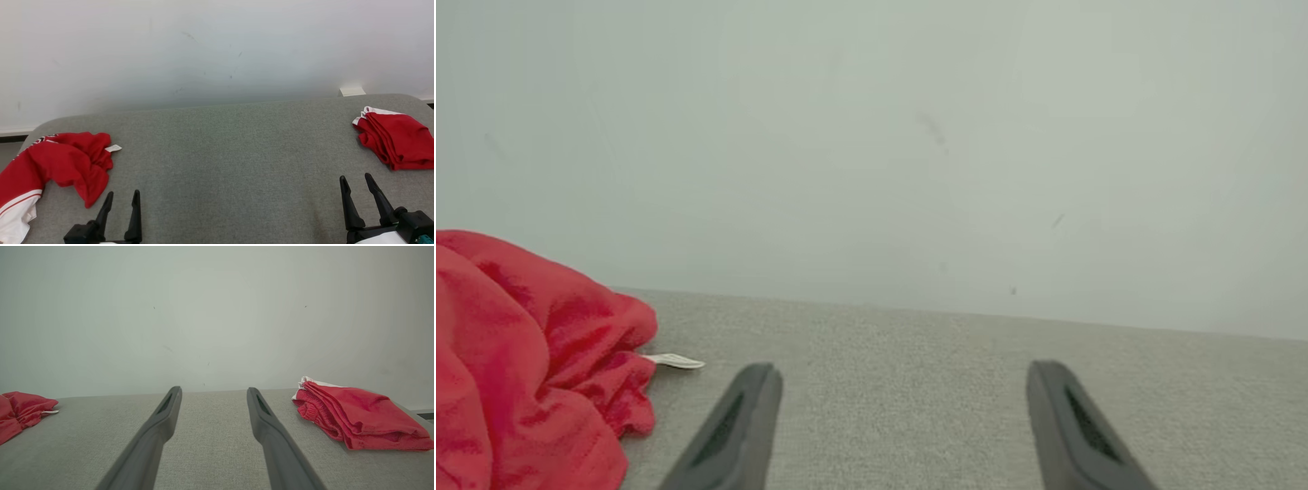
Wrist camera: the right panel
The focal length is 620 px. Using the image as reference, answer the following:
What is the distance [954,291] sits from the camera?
0.71m

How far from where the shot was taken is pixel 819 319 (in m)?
0.39

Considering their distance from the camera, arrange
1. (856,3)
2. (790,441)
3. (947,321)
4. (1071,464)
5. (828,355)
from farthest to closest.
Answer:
(856,3) > (947,321) > (828,355) > (790,441) > (1071,464)

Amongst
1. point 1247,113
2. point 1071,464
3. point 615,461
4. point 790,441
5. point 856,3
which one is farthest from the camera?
point 1247,113

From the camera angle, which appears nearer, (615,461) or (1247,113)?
(615,461)

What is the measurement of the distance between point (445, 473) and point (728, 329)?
18.9cm

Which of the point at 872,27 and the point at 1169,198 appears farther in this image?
the point at 1169,198

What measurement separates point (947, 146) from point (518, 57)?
0.40 metres

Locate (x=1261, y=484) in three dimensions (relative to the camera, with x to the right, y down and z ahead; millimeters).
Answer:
(180, 110, 274)

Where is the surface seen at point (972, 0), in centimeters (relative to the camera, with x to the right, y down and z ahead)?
(9.2, -22.5, 59.0)

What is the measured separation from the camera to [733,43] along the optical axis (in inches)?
22.98

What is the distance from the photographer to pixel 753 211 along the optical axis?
0.65 m

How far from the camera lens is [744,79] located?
597mm

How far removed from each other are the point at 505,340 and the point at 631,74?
16.53 inches

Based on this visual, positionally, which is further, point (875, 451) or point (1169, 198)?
point (1169, 198)

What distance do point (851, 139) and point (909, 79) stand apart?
80 mm

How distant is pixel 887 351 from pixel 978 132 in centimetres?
34.8

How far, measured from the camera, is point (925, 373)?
332mm

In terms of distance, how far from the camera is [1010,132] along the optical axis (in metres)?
0.64

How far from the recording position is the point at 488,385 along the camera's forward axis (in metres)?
0.20

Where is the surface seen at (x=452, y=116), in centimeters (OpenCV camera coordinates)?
(-38.7, -11.9, 58.5)

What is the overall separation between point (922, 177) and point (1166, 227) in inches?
11.39

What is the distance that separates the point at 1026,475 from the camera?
0.26m
